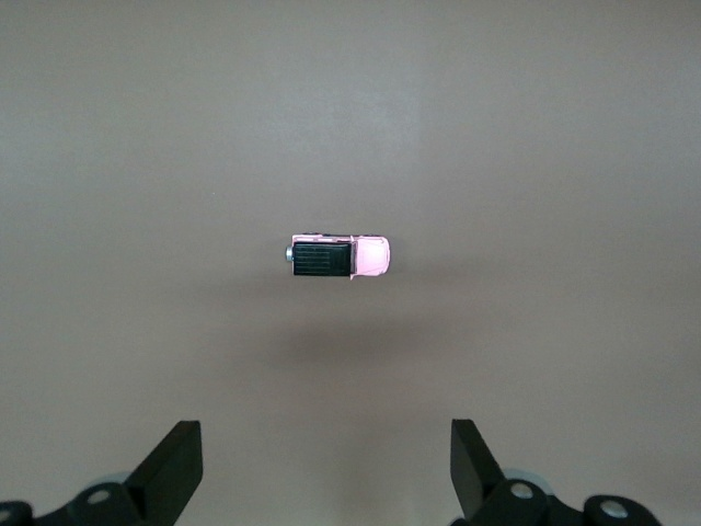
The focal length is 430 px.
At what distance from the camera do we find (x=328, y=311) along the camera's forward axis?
58.7 centimetres

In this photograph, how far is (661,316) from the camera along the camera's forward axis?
590 millimetres

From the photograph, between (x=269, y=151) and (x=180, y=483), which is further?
(x=269, y=151)

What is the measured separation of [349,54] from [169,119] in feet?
0.798

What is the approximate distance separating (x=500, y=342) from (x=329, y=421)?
0.270 m

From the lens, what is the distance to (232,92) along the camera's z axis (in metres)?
0.532

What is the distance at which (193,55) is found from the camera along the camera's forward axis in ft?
1.716

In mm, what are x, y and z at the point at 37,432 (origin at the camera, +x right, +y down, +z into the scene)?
(-462, 240, 615)

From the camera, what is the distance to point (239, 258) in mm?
572

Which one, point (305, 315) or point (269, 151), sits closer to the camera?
point (269, 151)

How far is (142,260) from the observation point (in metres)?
0.571

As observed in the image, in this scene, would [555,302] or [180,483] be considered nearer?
[180,483]

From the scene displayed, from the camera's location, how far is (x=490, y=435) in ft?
2.034

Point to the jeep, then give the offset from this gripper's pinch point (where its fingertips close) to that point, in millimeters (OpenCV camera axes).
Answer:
[340, 256], offset (-7, -75, 356)

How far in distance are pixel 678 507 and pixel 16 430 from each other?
3.263 feet

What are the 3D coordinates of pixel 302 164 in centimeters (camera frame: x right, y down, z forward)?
(-6.6, -13.3, 55.0)

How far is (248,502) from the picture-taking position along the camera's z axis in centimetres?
64.0

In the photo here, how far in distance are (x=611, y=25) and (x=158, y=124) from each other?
580 millimetres
